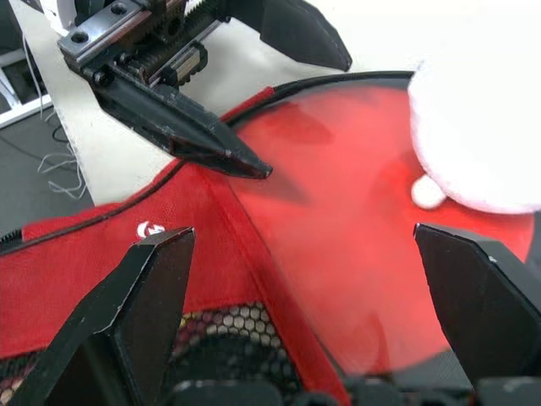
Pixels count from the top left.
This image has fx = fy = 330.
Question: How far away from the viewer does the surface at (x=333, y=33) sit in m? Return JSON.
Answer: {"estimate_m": 0.159}

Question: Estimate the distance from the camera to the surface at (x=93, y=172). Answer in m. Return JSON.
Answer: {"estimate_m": 0.180}

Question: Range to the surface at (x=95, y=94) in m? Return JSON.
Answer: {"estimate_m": 0.136}

